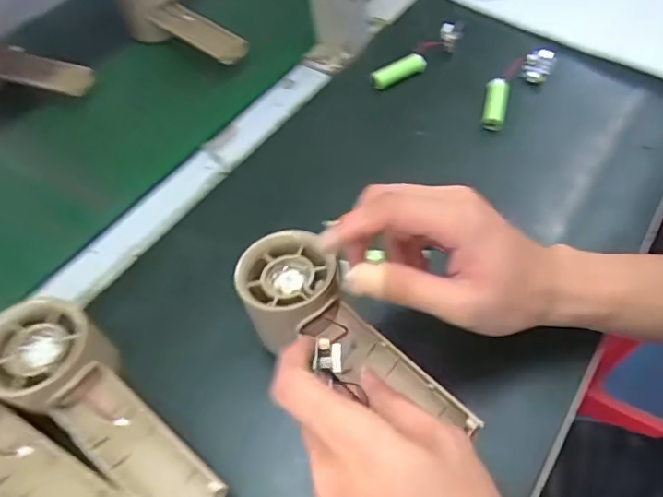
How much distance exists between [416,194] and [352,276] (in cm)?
5.3

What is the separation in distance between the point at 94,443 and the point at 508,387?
24.4cm

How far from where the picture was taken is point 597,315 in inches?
11.47

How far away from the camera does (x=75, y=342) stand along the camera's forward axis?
1.014ft

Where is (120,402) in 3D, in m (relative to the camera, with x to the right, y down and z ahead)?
(-0.117, 0.086, 0.309)

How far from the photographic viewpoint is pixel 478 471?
0.735 feet

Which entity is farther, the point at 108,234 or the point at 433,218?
the point at 108,234

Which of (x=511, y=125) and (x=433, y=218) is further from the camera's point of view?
(x=511, y=125)

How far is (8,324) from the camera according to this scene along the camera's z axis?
0.32 metres

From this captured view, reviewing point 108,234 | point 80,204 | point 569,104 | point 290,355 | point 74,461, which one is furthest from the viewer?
point 80,204

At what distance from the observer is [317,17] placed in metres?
0.48

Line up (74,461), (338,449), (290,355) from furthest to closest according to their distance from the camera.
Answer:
1. (74,461)
2. (290,355)
3. (338,449)

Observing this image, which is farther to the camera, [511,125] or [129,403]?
[511,125]

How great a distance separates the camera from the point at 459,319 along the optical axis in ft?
0.87

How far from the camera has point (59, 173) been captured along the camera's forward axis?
500mm

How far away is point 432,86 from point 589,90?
0.14m

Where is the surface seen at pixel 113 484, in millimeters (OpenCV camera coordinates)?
(-111, 121, 287)

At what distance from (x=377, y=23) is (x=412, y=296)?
36.1 cm

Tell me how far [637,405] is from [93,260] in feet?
2.92

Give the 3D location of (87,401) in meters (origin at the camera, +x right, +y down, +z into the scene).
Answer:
(-0.134, 0.084, 0.307)

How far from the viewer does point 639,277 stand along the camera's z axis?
304 mm

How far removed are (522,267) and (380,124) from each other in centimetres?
23.5

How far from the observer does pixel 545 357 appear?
0.33 m
